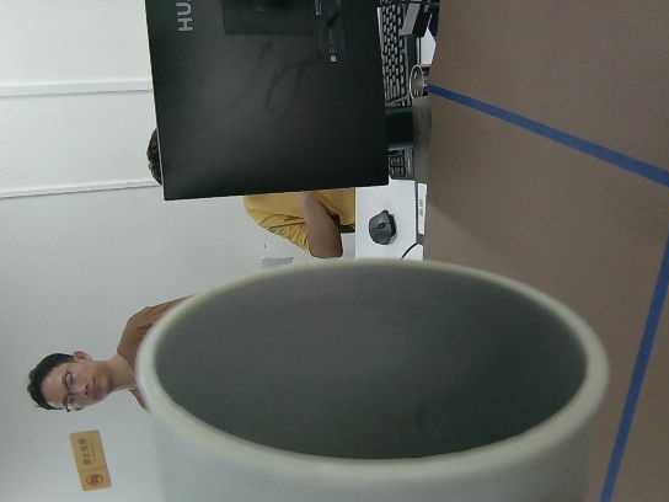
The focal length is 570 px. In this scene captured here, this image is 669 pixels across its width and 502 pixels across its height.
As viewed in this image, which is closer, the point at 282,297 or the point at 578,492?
the point at 578,492

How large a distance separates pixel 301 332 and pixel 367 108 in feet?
2.28

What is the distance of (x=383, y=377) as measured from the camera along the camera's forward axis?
15.3 cm

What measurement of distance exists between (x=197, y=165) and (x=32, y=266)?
2.17 metres

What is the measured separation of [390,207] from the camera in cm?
124.6

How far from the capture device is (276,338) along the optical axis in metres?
0.15

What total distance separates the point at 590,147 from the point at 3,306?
2.76 meters

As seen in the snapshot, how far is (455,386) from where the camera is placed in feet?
0.49

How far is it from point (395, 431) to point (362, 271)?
0.04 m

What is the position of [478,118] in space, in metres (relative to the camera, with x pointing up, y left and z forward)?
(0.143, -0.155, 0.620)

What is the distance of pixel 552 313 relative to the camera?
0.461 ft

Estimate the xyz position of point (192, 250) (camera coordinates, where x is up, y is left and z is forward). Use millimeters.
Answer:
(3, 686, 2722)

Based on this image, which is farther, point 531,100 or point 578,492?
point 531,100

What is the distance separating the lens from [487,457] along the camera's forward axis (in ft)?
0.29

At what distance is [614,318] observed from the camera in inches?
17.61

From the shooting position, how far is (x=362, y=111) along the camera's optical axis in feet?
2.63

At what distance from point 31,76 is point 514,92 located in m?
2.34

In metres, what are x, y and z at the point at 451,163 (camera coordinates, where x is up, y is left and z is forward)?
(0.107, -0.142, 0.695)

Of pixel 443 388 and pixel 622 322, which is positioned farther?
pixel 622 322

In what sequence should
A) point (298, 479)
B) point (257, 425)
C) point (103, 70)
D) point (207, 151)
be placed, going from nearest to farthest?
point (298, 479), point (257, 425), point (207, 151), point (103, 70)

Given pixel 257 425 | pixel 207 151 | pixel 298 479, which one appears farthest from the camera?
pixel 207 151

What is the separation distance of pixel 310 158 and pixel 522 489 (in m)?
0.72

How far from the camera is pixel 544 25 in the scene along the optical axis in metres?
0.49
